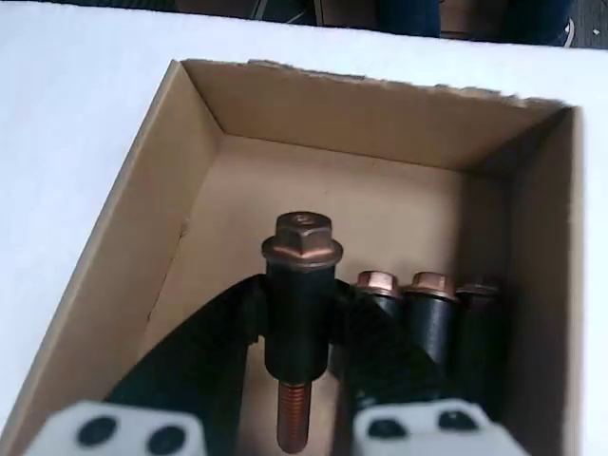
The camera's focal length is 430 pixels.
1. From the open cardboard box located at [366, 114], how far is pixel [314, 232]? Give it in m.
0.088
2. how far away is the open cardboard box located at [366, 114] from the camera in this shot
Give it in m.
0.189
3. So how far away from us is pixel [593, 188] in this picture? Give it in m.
0.198
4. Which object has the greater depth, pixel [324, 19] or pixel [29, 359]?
pixel [324, 19]
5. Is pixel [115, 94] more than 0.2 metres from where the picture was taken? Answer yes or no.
yes
